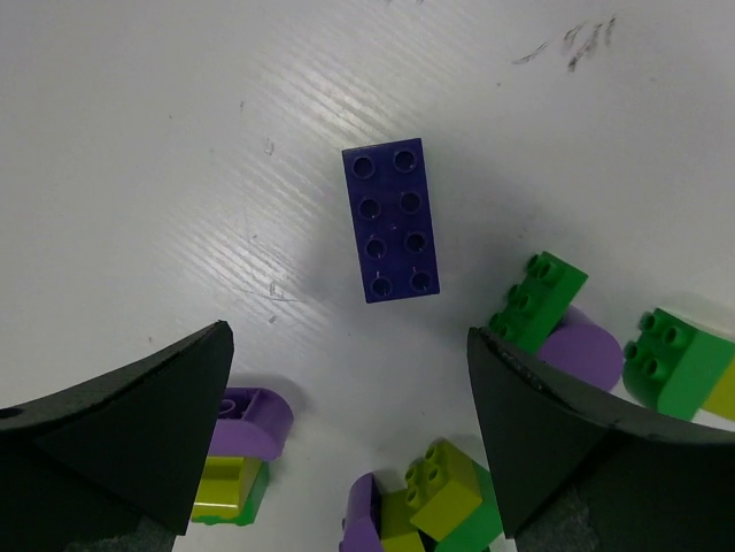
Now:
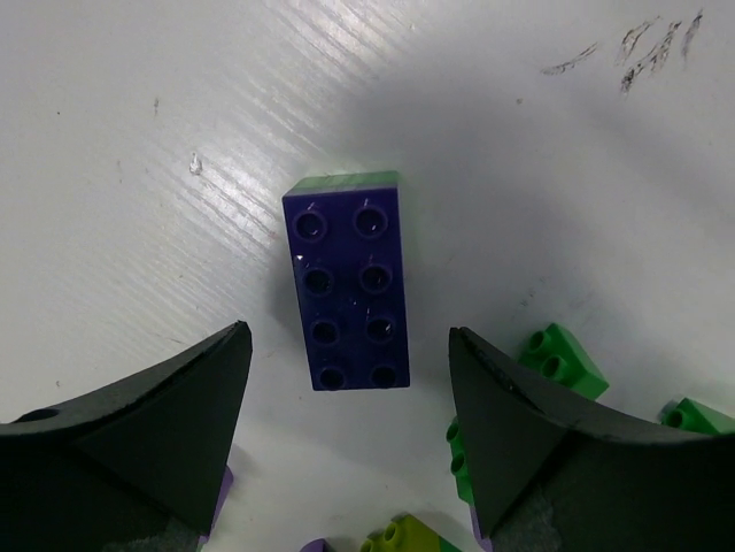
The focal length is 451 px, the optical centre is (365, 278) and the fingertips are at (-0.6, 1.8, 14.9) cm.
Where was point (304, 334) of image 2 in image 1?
[359, 254]
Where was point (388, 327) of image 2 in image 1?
[422, 240]
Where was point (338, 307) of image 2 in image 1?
[384, 230]
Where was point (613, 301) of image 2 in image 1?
[588, 230]
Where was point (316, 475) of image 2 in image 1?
[363, 406]
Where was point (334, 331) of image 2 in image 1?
[383, 247]
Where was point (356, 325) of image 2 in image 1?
[398, 241]
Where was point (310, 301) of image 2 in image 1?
[364, 225]
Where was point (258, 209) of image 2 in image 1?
[317, 177]
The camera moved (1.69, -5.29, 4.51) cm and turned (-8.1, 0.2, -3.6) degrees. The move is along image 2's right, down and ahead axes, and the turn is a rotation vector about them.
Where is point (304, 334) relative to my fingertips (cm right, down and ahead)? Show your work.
Match in image 1: (359, 254)
Lens distortion: small
Corrected for the turn = (359, 254) rotated by (8.1, -0.2, 3.6) degrees = (361, 189)
Parallax in y = 189 - 334 = -145 px
Pixels from centre = 189 - 278 = -89 px
Depth = (focal length * move down - pixels from centre * move ahead) / parallax = (451 * (-5.29) - (-89) * 4.51) / (-145) = (-2385.79 - (-401.39)) / (-145) = -1984.4 / (-145) = 13.7 cm
Right of the camera = (x - centre x) * depth / focal length = (304 - 365) * 13.7 / 451 = -1.9 cm
Down from the camera = (y - centre y) * depth / focal length = (334 - 278) * 13.7 / 451 = 1.7 cm
From the fingertips = (right, down, depth) - fingertips = (-1.9, 1.7, 13.7) - (-0.6, 1.8, 14.9) = (-1.3, -0.1, -1.2) cm
Would closing now pinch that exact spot? maybe
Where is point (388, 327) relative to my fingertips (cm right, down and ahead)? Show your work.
Match in image 1: (422, 240)
Lens distortion: small
Corrected for the turn = (422, 240) rotated by (8.1, -0.2, 3.6) degrees = (426, 178)
Parallax in y = 178 - 327 = -149 px
Pixels from centre = 178 - 278 = -100 px
Depth = (focal length * move down - pixels from centre * move ahead) / parallax = (451 * (-5.29) - (-100) * 4.51) / (-149) = (-2385.79 - (-451)) / (-149) = -1934.79 / (-149) = 13.0 cm
Right of the camera = (x - centre x) * depth / focal length = (388 - 365) * 13.0 / 451 = 0.7 cm
Down from the camera = (y - centre y) * depth / focal length = (327 - 278) * 13.0 / 451 = 1.4 cm
From the fingertips = (right, down, depth) - fingertips = (0.7, 1.4, 13.0) - (-0.6, 1.8, 14.9) = (1.3, -0.4, -1.9) cm
Would closing now pinch that exact spot? maybe
